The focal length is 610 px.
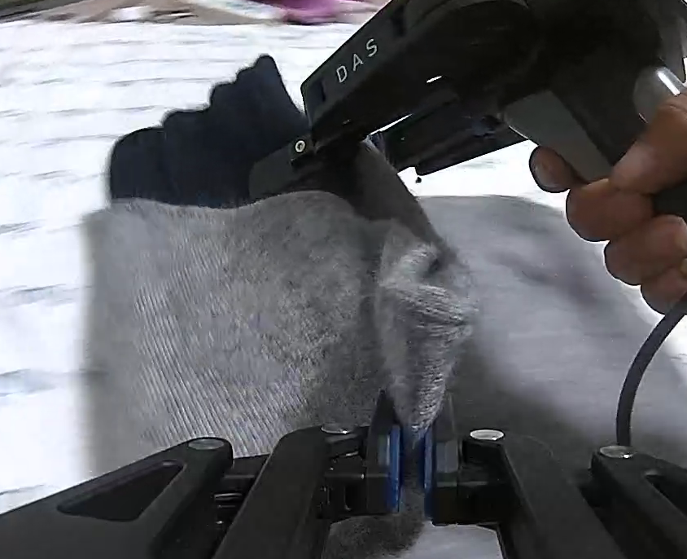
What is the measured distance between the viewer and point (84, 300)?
29.6cm

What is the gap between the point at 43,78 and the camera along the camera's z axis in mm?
554

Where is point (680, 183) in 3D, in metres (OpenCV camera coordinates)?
(0.111, -0.032, 0.179)

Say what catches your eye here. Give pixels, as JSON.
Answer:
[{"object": "navy cuff", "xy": [204, 138]}]

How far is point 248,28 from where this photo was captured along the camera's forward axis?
78.7 centimetres

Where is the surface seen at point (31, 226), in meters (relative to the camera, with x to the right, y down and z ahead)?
(-0.195, -0.031, 0.342)

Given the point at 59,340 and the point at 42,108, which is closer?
the point at 59,340

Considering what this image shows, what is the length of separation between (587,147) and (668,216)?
0.038 metres

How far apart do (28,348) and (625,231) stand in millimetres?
262

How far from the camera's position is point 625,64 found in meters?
0.177

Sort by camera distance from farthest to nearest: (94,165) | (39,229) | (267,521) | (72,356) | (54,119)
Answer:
(54,119), (94,165), (39,229), (72,356), (267,521)

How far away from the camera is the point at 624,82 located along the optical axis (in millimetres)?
179

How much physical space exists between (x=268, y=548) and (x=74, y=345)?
0.233 metres

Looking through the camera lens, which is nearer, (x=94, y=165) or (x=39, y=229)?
(x=39, y=229)

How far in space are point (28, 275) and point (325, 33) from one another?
0.621m

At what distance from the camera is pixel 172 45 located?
0.682 metres

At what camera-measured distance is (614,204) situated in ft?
0.627

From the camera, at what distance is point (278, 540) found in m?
0.071
